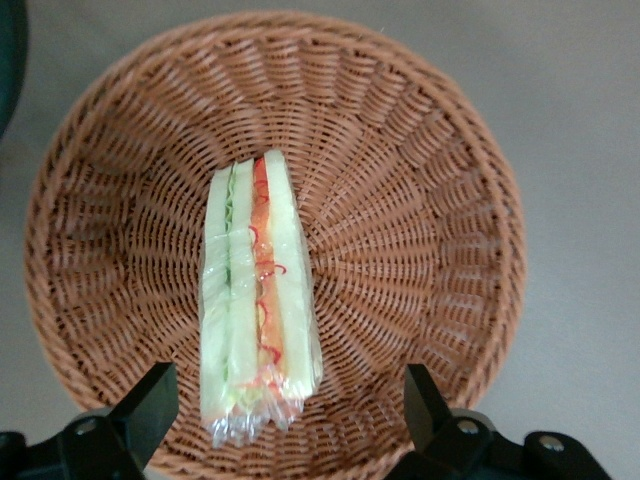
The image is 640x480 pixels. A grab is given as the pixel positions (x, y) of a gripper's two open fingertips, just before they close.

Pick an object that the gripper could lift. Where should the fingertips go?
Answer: [[179, 285], [327, 262]]

